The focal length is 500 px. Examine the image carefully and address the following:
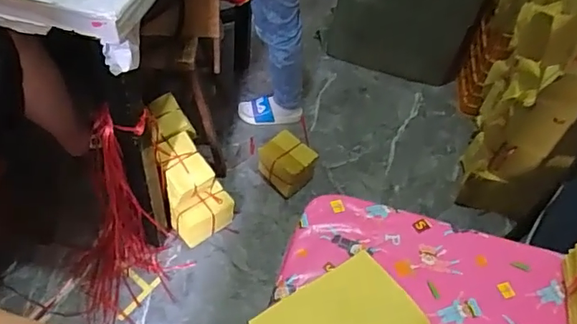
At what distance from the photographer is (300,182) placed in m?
1.606

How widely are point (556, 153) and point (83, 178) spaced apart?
1.283m

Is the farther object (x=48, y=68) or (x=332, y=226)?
(x=48, y=68)

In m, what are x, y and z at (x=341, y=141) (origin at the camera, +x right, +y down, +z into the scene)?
(0.193, -0.076, 1.829)

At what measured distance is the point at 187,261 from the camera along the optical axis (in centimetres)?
145.1

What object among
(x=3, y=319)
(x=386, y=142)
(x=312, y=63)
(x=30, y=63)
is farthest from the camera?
(x=312, y=63)

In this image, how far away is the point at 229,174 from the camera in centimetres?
165.2

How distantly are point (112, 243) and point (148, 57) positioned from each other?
0.534 meters

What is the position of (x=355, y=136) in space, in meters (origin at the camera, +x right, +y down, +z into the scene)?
(0.240, -0.090, 1.788)

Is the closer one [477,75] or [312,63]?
[477,75]

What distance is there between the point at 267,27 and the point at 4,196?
856mm

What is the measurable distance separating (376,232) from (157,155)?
2.567ft

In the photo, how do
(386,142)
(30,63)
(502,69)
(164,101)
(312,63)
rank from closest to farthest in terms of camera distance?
(30,63) < (164,101) < (502,69) < (386,142) < (312,63)

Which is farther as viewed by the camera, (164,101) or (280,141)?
(280,141)

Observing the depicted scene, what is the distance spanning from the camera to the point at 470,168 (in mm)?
1596

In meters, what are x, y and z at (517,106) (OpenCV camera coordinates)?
(0.627, -0.151, 1.368)

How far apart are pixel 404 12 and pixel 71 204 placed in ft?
4.108

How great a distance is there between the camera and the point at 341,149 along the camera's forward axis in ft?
5.764

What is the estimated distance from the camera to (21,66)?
1022 mm

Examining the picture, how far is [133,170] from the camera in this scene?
1.235 m

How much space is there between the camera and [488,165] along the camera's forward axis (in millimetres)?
1506

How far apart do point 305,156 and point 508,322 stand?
0.972 m

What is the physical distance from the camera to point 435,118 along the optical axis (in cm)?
183.5
